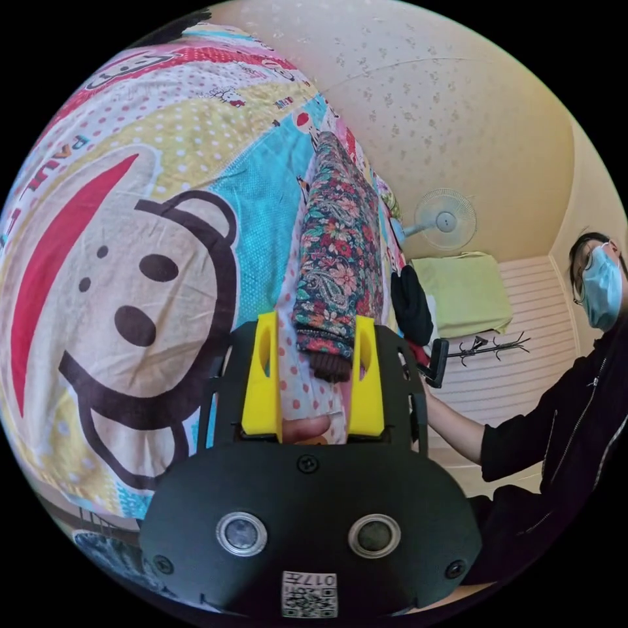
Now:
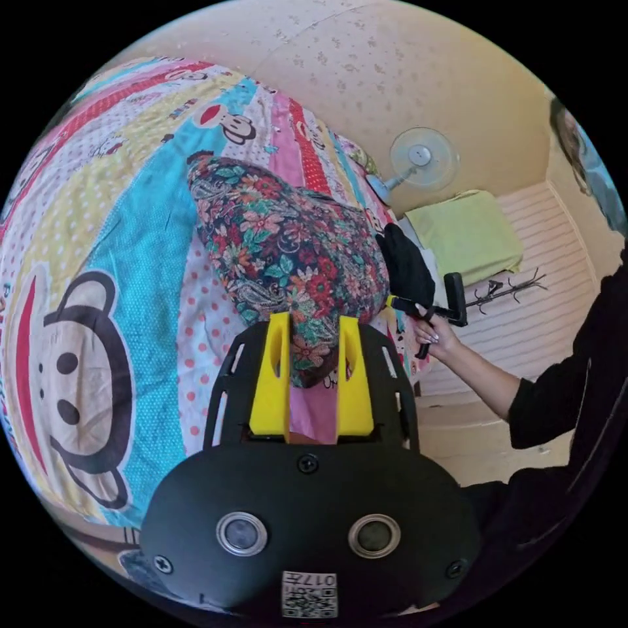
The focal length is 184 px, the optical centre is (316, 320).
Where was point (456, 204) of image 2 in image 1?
[459, 261]
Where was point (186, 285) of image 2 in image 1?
[291, 258]
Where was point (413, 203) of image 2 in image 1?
[422, 252]
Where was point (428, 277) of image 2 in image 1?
[428, 319]
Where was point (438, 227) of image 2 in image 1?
[439, 279]
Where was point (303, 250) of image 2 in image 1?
moved
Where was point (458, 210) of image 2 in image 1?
[460, 267]
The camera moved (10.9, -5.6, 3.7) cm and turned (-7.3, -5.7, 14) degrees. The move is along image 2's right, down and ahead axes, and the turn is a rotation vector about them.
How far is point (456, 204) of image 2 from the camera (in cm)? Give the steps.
In image 1: (459, 261)
Lens distortion: too large to triangulate
Estimated depth ≈ 142.1 cm
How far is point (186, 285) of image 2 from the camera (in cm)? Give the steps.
In image 1: (291, 258)
Lens distortion: too large to triangulate
Estimated depth ≈ 16.5 cm
